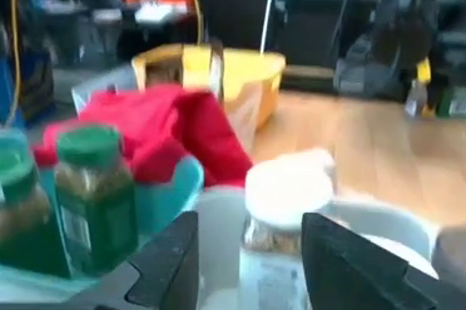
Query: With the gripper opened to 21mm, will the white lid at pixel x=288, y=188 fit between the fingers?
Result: no
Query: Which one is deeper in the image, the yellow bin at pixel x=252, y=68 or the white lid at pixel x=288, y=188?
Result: the yellow bin
